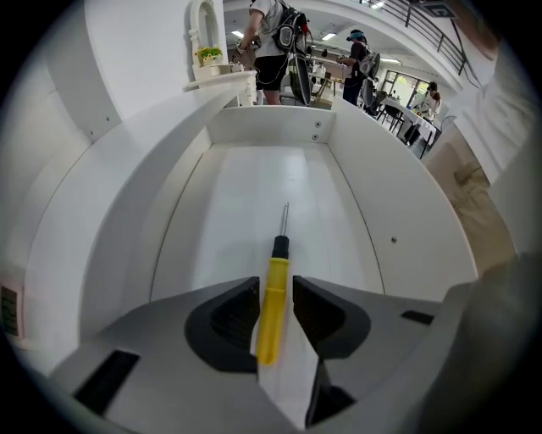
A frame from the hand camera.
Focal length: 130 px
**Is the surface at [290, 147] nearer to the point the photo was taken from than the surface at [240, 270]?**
nope

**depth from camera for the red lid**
red lid not visible

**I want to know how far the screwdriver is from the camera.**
9.4cm

